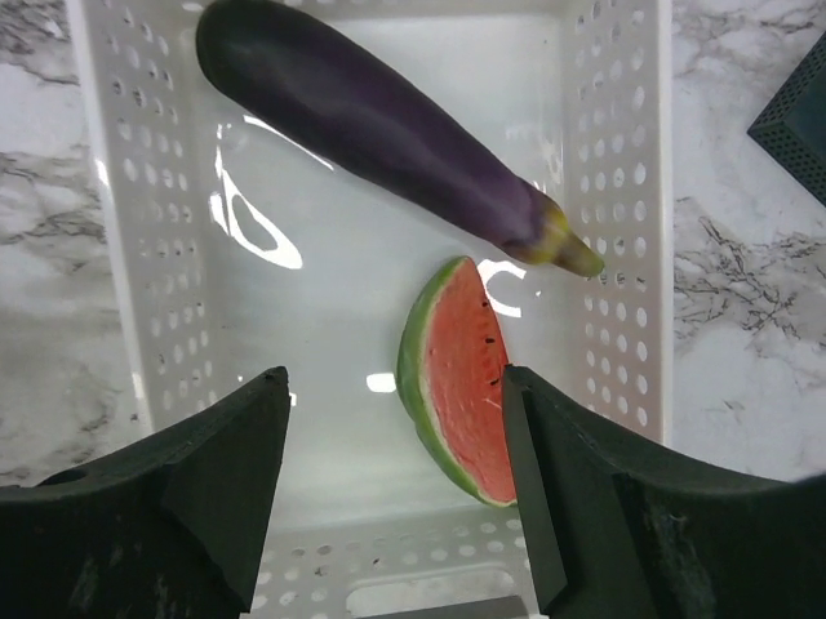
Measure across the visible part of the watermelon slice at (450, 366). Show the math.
Actual span ≈ 11.1 cm
Opposite edges: (445, 264), (458, 487)
Span in pixels = √((458 - 445)² + (487 - 264)²) = 223 px
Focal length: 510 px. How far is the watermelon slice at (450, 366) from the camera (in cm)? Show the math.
Depth = focal length · actual span / span in pixels = 510 · 11.1 / 223 = 25.4 cm
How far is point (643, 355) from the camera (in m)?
0.216
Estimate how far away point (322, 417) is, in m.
0.276
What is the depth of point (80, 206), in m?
0.251
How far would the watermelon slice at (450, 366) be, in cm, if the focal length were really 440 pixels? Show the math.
Depth = focal length · actual span / span in pixels = 440 · 11.1 / 223 = 21.9 cm
